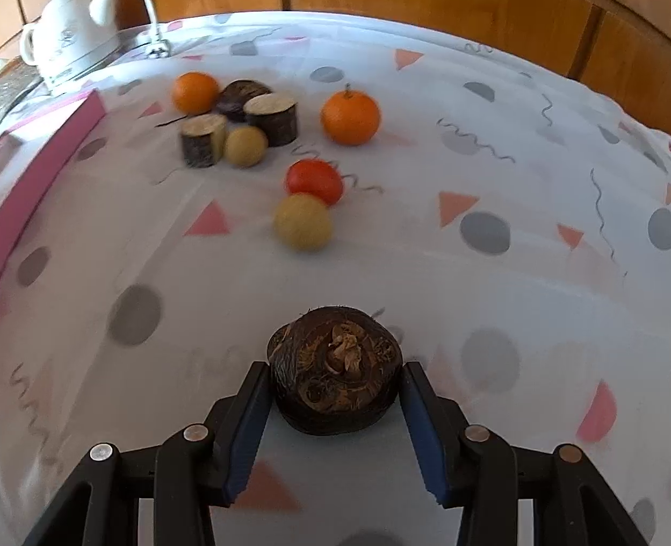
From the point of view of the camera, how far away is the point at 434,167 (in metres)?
0.203

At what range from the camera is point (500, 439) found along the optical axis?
0.227 ft

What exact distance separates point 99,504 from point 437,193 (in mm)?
206

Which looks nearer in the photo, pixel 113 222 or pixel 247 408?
pixel 247 408

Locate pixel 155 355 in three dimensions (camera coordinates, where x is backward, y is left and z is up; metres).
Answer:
(-0.127, 0.079, -0.036)

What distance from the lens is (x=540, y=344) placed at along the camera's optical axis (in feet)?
0.443

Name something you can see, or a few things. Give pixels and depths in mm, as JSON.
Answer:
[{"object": "tablecloth", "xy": [531, 164], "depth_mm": 213}, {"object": "dark round fruit", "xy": [337, 374], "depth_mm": 100}]

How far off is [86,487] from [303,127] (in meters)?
0.235

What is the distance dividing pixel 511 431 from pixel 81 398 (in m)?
0.191

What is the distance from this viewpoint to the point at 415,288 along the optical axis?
0.499ft

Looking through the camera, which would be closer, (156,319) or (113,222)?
(156,319)

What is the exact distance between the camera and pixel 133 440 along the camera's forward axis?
10.4 cm

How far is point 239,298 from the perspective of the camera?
5.74 inches

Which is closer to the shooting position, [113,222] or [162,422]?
[162,422]

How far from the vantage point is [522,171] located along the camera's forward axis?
0.207 metres

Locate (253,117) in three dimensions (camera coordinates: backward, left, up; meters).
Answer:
(-0.192, 0.052, 0.101)

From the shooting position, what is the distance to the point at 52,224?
16.6 cm

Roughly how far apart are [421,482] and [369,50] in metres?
0.319
